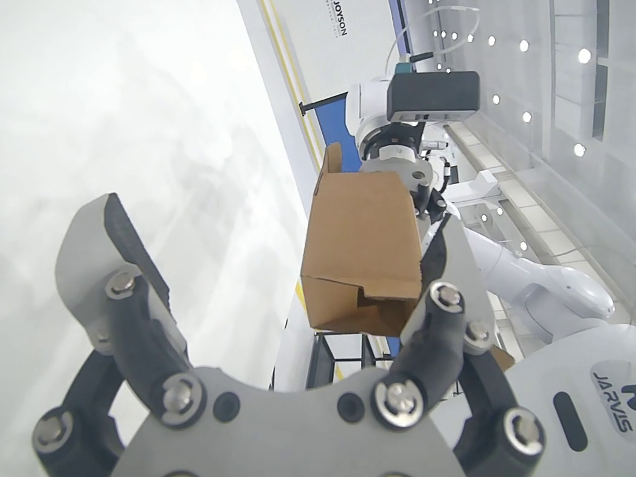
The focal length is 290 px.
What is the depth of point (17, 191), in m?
0.188
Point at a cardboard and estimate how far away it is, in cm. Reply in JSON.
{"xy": [362, 245], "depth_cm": 19.4}
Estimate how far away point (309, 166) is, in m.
3.138
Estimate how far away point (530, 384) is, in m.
0.377
